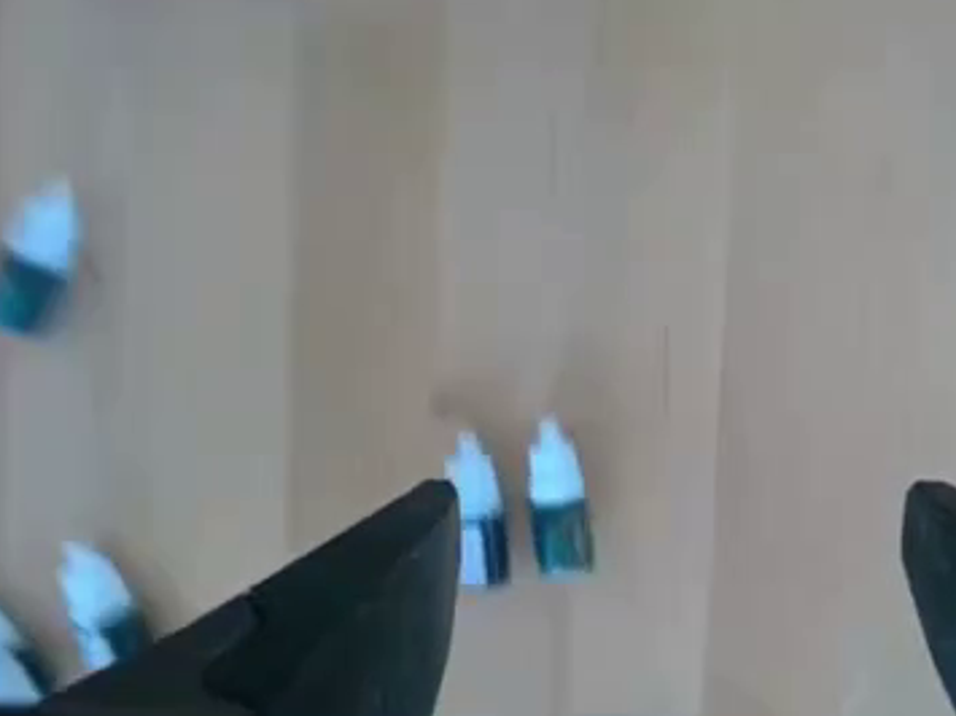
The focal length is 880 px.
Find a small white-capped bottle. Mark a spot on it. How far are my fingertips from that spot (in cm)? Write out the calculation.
Where the fingertips would meet: at (665, 530), depth ≈ 10.9 cm
Small white-capped bottle: at (486, 566), depth ≈ 27.6 cm
Forward = object depth − fingertip depth = 27.6 − 10.9 = 16.7 cm
Right of the fingertips ≈ -4.0 cm
Down from the fingertips ≈ 4.0 cm
Distance = √(forward² + right² + down²) = √(16.7² + (-4.0)² + 4.0²) = 17.6 cm
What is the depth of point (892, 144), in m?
0.286
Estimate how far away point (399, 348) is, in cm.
28.6
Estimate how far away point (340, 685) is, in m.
0.078
